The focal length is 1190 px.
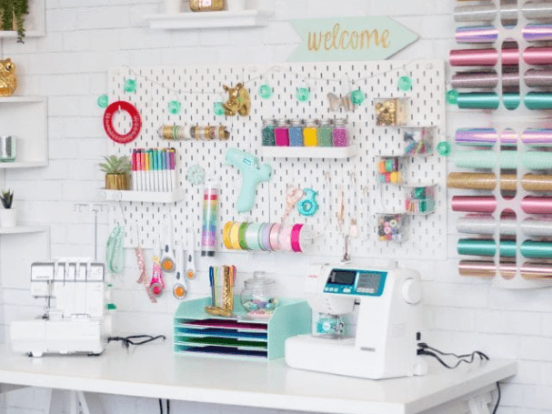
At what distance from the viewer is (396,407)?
10.9ft

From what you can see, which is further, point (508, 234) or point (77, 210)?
point (77, 210)

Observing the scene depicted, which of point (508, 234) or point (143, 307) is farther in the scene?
point (143, 307)

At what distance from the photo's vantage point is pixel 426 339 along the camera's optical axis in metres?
4.14

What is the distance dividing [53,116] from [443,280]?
1.73 m

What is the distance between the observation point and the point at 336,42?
13.9 ft

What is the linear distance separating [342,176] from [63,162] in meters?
1.21

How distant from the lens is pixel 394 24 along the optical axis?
4126 mm

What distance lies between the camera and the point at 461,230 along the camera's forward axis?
3.91 m

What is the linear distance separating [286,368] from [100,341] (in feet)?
2.25

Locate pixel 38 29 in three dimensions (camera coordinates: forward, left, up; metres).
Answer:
(4.75, 0.95, 0.71)

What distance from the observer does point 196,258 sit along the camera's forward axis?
4524 millimetres

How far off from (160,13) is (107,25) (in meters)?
0.25

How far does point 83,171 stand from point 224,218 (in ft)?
2.18

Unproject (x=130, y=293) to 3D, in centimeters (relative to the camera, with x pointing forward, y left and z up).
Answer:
(466, 57, -34)

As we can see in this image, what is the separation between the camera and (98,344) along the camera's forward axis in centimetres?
411

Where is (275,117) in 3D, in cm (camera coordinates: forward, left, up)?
(433, 0, 32)

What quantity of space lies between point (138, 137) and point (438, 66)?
4.01ft

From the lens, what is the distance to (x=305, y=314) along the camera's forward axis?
428 cm

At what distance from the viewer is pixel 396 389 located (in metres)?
3.55
